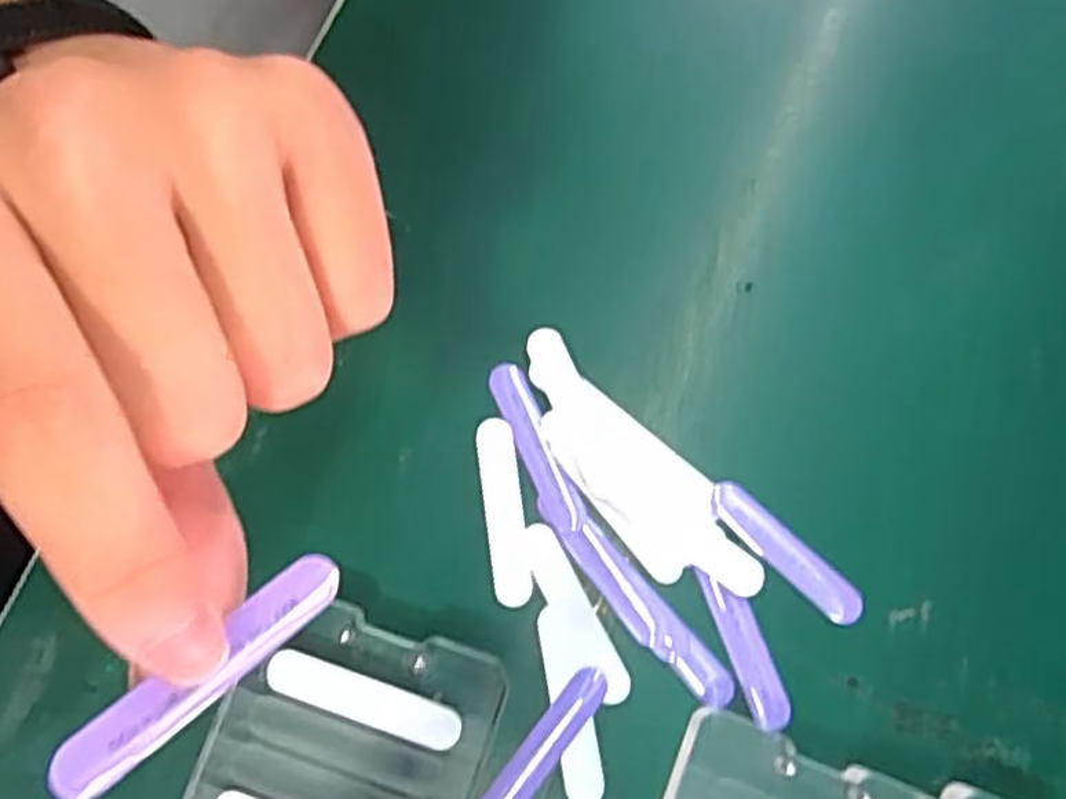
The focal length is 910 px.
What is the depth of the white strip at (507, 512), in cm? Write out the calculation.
Edges: (491, 417), (516, 609)
Physical size ≈ 5.4 cm
Size in the image = √((516 − 491)² + (609 − 417)²) = 194 px
Depth = focal length × physical size / size in the image = 910 × 5.4 / 194 = 25.3 cm
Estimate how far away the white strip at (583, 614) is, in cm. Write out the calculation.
Edges: (528, 527), (621, 702)
Physical size ≈ 5.4 cm
Size in the image = √((621 − 528)² + (702 − 527)²) = 198 px
Depth = focal length × physical size / size in the image = 910 × 5.4 / 198 = 24.8 cm
